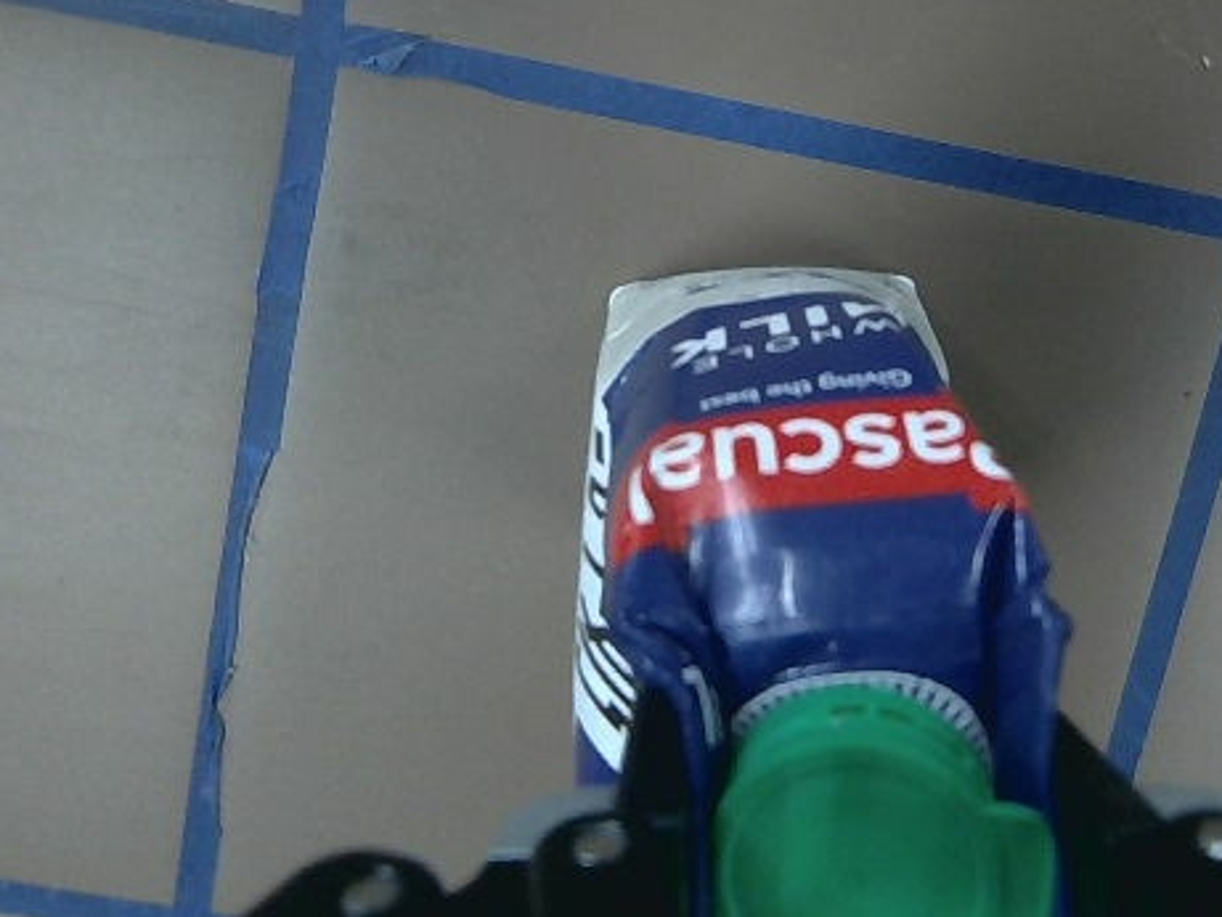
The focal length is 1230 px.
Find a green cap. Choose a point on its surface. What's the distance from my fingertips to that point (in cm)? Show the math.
Where the fingertips would meet: at (838, 730), depth ≈ 16.0 cm
Green cap: at (854, 820), depth ≈ 12.6 cm
Ahead = object depth - fingertip depth = 12.6 - 16.0 = -3.4 cm
Right of the fingertips ≈ -0.1 cm
Down from the fingertips ≈ -0.3 cm
Straight-line distance = √(ahead² + right² + down²) = √((-3.4)² + (-0.1)² + (-0.3)²) = 3.4 cm
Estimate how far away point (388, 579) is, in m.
0.316
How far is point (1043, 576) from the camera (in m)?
0.148
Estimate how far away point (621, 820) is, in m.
0.119
